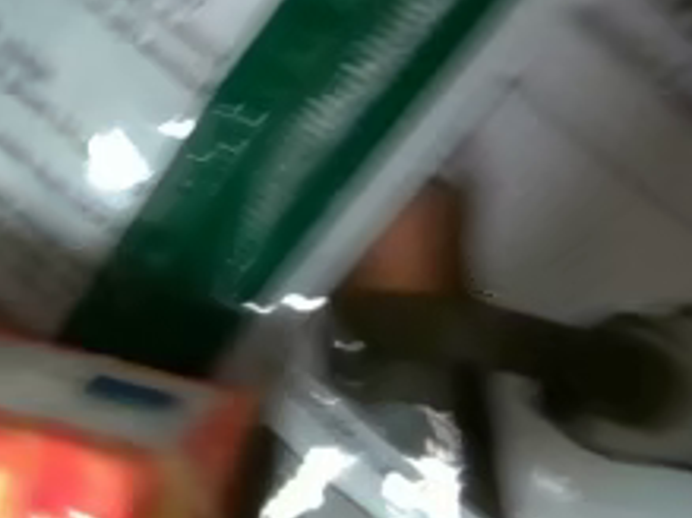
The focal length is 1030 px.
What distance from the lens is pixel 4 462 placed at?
0.104 m

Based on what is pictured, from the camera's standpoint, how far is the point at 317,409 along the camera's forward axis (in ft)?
0.408

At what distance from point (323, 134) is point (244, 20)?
1.6cm

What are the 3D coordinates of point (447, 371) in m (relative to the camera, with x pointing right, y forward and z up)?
(0.011, 0.120, -0.013)

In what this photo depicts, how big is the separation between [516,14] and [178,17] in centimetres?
3.7

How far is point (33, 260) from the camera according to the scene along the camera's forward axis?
13.2cm

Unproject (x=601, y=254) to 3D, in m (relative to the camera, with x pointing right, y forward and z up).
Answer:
(0.025, 0.114, 0.000)

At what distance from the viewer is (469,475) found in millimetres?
122

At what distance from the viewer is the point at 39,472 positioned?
104mm

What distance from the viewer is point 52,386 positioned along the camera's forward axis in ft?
0.381

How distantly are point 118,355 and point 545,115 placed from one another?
0.058 m

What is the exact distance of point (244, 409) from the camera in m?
0.124

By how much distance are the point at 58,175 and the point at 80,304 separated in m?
0.017

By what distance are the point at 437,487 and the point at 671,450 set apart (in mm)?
25

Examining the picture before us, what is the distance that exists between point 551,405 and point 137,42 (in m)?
0.063

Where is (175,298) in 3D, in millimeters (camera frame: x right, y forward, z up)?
(-21, 126, -5)

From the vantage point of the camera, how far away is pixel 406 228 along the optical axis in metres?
0.118

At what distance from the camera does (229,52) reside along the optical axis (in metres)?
0.120
